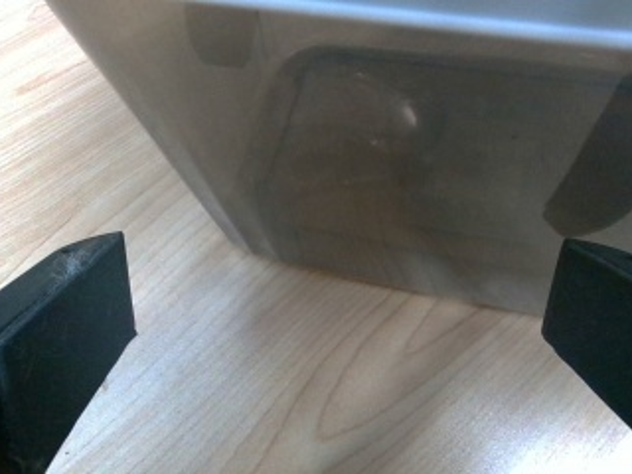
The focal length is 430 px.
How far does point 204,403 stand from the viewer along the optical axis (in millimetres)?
142

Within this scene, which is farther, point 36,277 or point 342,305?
point 342,305

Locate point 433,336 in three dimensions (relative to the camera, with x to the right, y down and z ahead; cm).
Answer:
(4.0, 3.4, 14.9)

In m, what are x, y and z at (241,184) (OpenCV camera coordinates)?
(-0.020, -0.014, 0.115)

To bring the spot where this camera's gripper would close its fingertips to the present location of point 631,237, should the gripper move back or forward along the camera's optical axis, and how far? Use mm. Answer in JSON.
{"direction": "back", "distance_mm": 22}

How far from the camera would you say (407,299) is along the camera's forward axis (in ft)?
0.510

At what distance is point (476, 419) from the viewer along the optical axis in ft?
0.445

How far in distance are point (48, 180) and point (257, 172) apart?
0.430 ft

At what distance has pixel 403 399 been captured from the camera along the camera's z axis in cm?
14.0

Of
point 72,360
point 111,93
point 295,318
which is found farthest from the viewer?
point 111,93

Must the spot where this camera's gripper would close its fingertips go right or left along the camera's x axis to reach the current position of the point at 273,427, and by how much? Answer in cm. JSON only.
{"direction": "left", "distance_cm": 1.9}

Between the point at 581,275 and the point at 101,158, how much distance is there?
19.2 cm

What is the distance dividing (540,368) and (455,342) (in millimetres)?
27

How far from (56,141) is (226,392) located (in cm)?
14.9

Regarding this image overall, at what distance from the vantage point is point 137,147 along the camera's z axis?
196mm

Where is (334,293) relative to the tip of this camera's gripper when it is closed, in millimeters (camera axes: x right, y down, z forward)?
(2, 13, 44)

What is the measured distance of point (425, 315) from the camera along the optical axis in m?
0.152

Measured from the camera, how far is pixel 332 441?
0.135 m

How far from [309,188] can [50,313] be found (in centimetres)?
7.0

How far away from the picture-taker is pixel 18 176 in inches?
7.55

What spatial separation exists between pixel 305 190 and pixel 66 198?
5.03 inches

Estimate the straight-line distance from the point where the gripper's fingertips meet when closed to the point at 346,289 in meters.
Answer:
0.046

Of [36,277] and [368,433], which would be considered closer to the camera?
[36,277]

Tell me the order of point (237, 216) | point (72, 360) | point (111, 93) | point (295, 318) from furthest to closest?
point (111, 93) → point (295, 318) → point (237, 216) → point (72, 360)

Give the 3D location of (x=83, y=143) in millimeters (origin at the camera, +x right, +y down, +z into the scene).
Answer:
(-111, -45, 199)

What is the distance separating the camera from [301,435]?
13.6cm

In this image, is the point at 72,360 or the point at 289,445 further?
the point at 289,445
